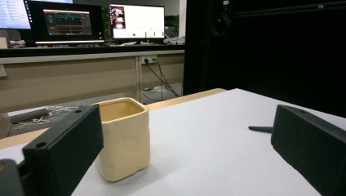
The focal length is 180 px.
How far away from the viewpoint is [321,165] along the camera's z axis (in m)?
0.07

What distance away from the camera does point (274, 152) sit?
34.7 cm

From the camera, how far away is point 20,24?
3070 millimetres

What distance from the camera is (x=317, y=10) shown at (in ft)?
2.84

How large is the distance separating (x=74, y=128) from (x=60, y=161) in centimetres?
1.3

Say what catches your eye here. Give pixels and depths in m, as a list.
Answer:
- cup [122,138]: 0.245 m

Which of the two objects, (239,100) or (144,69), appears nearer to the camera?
(239,100)

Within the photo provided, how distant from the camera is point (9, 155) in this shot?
1.092 ft

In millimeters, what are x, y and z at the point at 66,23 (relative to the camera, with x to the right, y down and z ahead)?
(-974, -684, 1617)

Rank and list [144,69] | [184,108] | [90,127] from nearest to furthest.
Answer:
[90,127], [184,108], [144,69]

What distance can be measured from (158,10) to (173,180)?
6.495 ft

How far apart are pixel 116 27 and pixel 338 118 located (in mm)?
1877

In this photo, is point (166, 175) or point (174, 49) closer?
point (166, 175)

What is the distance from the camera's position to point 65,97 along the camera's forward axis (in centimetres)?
145.6

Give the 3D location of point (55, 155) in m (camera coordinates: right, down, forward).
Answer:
(-0.037, 0.019, 0.056)

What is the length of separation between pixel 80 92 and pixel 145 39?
3.005ft

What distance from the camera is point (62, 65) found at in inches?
53.74

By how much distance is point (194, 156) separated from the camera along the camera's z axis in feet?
1.09
